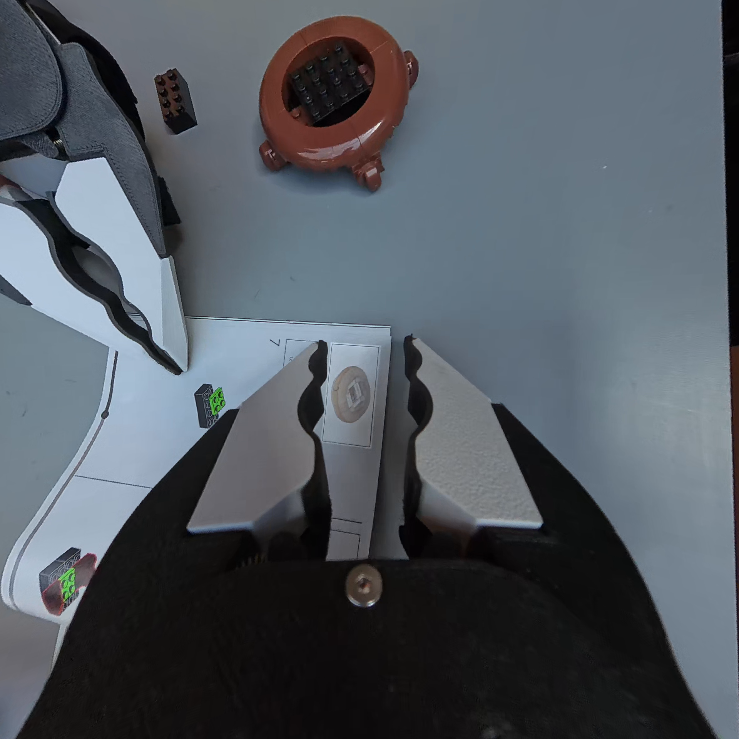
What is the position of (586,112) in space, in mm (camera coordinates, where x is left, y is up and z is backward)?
(-109, 129, -156)

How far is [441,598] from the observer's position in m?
0.049

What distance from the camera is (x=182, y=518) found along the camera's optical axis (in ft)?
0.210

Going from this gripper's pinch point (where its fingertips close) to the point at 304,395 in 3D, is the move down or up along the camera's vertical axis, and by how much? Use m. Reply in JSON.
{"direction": "down", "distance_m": 0.022}

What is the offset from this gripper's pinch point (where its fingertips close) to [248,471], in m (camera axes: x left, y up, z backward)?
(0.027, -0.037, 0.079)

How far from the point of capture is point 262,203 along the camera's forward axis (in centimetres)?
18.4

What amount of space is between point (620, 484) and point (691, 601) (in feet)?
0.173

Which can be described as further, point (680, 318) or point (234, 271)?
point (234, 271)

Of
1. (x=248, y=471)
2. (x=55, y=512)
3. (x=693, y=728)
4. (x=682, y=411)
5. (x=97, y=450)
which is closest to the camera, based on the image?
(x=693, y=728)

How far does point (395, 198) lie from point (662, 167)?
0.127m

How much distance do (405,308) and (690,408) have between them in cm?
13.6

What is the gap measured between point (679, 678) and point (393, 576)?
0.042 metres

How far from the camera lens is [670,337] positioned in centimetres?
14.1

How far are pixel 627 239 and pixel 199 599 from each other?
0.205 meters

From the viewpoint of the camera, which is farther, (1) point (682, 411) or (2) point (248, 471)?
(1) point (682, 411)

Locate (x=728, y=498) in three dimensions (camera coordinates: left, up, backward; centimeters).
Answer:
(-15.3, -5.5, -13.2)

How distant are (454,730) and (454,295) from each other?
152 millimetres

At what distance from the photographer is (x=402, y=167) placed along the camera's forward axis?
17.1 centimetres

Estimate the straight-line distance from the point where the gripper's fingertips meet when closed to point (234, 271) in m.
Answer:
0.096

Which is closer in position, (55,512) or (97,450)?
(55,512)

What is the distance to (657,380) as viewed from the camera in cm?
14.1

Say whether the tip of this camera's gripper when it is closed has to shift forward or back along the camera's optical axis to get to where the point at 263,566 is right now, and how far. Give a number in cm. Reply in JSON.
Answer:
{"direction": "back", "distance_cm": 10.0}

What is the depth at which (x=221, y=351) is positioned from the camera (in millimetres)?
181

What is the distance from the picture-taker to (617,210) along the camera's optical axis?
15.0 cm

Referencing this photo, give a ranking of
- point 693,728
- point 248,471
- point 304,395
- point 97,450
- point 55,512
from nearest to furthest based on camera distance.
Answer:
point 693,728 < point 248,471 < point 304,395 < point 55,512 < point 97,450

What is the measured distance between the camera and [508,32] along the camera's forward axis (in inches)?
6.55

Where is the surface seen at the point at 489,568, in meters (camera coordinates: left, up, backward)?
(-0.020, -0.034, -0.053)
